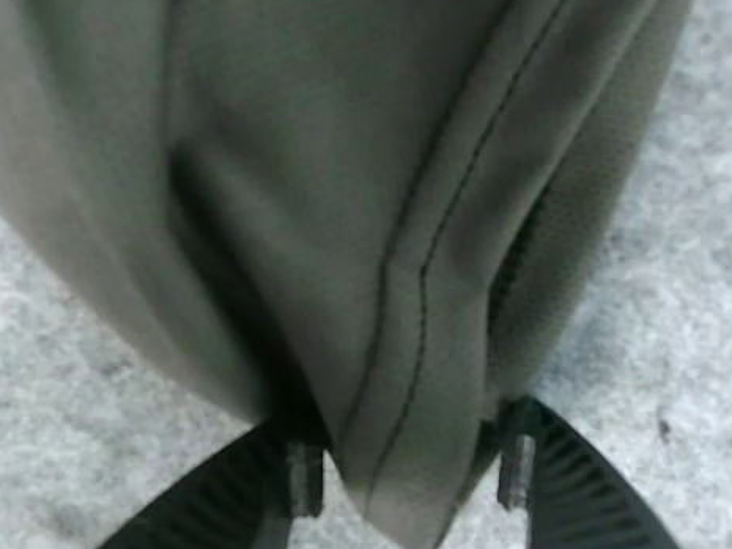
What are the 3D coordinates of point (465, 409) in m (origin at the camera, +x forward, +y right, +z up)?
(0.111, 0.015, -0.021)

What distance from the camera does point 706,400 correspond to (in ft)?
0.403

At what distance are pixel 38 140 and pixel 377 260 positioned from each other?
0.165 ft

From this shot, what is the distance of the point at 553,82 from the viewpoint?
102 millimetres

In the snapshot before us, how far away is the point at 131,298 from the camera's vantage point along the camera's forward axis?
107 millimetres

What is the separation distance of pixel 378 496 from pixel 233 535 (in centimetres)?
2.8

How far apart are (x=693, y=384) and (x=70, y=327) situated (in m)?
0.105

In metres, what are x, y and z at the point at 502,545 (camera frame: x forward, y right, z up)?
(0.128, 0.025, -0.049)

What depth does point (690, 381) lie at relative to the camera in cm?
12.2

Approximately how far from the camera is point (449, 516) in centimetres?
11.7

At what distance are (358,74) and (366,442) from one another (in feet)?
0.186

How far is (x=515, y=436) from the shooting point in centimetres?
10.9

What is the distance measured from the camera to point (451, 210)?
107mm

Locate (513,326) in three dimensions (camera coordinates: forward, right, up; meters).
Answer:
(0.111, 0.023, -0.008)

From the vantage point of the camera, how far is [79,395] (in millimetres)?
121

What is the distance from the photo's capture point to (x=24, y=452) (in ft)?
0.403

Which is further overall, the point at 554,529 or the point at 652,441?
the point at 652,441

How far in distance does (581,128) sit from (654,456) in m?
0.061

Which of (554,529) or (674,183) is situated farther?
(674,183)

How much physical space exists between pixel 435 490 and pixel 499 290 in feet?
0.108
